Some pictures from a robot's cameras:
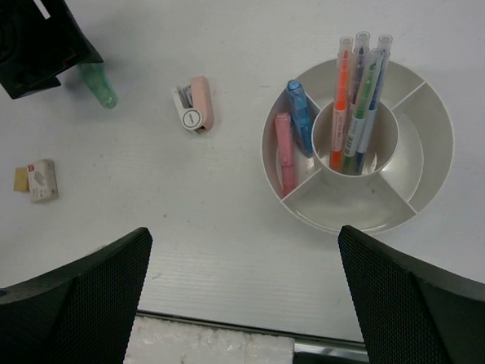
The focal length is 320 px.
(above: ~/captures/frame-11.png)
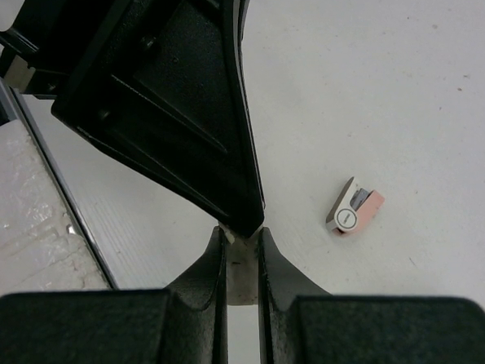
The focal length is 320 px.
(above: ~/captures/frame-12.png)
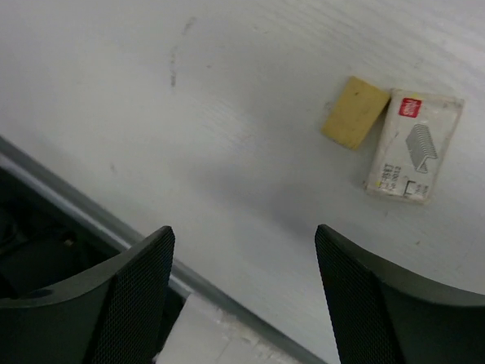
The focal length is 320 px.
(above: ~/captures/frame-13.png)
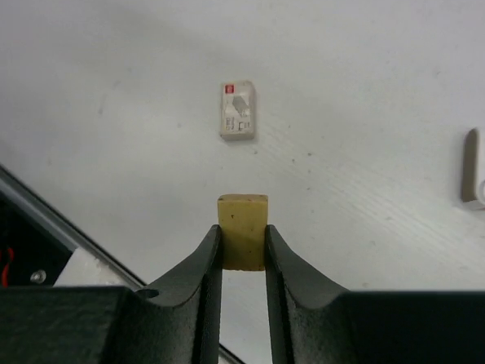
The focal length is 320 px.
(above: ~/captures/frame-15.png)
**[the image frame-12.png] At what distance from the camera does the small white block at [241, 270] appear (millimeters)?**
151

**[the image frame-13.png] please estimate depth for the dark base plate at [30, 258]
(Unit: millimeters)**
217

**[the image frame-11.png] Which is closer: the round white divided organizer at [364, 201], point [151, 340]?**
round white divided organizer at [364, 201]

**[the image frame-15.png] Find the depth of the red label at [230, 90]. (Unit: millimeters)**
311

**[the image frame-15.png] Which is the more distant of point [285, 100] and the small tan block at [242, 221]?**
point [285, 100]

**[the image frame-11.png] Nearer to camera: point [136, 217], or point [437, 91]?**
point [437, 91]

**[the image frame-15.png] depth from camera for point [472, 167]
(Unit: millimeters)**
244

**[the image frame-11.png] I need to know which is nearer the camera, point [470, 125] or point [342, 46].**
point [342, 46]

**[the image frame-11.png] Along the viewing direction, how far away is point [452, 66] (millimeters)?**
330

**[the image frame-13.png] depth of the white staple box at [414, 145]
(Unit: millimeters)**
152

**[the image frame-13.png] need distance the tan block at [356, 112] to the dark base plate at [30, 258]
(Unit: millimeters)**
226

